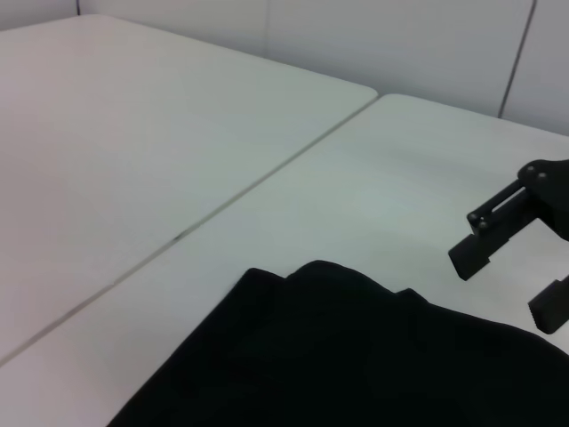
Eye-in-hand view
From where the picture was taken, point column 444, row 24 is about 74 cm away.
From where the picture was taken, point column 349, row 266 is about 44 cm away.
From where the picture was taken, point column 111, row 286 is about 39 cm away.
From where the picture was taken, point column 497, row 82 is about 75 cm away.
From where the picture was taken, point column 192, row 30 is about 93 cm away.
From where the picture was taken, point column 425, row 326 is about 37 cm away.
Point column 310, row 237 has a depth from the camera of 47 cm.
